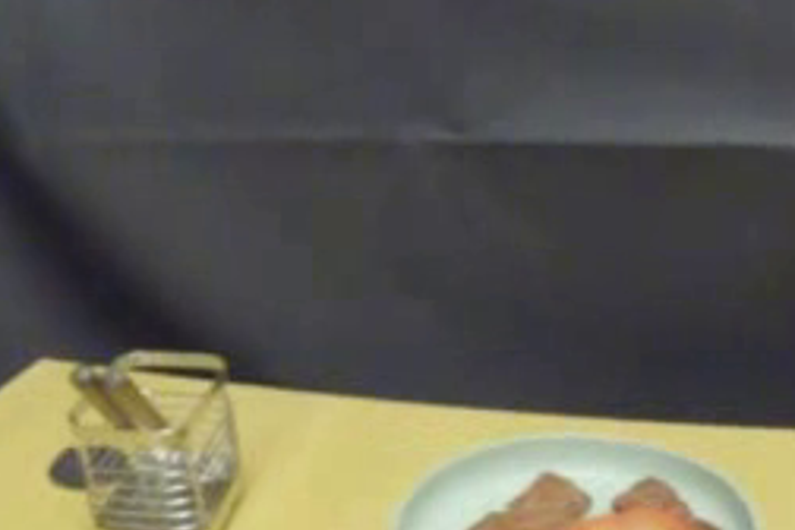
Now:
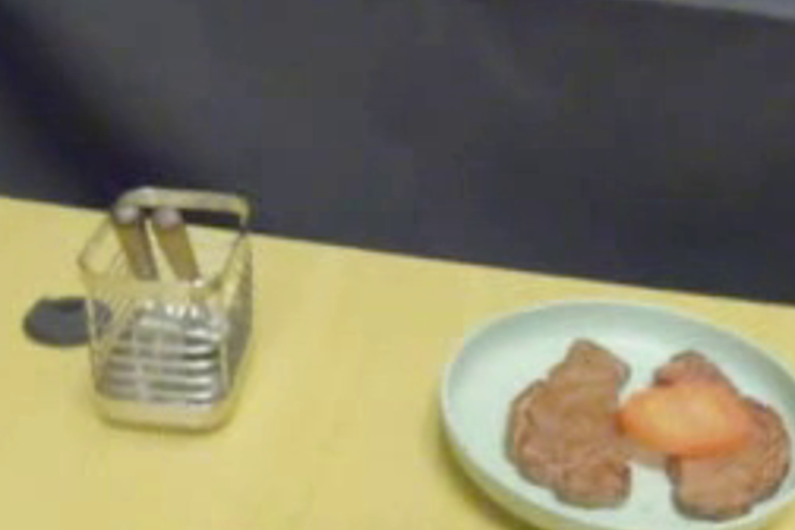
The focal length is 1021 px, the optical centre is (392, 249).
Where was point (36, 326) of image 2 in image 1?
[58, 470]
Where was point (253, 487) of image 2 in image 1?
out of view
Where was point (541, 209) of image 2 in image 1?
[545, 347]
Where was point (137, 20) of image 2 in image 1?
[161, 189]
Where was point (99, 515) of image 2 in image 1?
out of view
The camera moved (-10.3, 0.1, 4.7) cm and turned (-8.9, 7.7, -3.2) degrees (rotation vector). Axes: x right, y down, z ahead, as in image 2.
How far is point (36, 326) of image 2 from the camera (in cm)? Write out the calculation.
Same point in image 1: (58, 470)
Lens distortion: too large to triangulate
Depth ≈ 58.6 cm
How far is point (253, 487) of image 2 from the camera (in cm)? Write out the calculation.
Same point in image 1: out of view, so can't triangulate
Depth ≈ 47.6 cm
